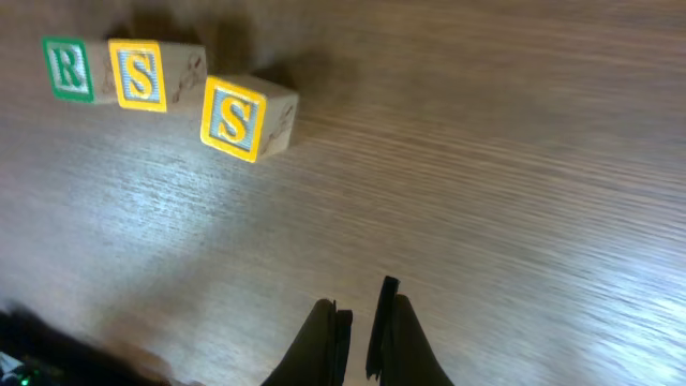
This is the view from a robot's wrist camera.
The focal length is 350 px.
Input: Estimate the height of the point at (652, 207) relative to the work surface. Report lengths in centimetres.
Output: About 0.0 centimetres
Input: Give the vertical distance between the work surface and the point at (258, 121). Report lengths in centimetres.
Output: About 3.0 centimetres
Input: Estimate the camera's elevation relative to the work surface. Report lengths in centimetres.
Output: About 16.6 centimetres
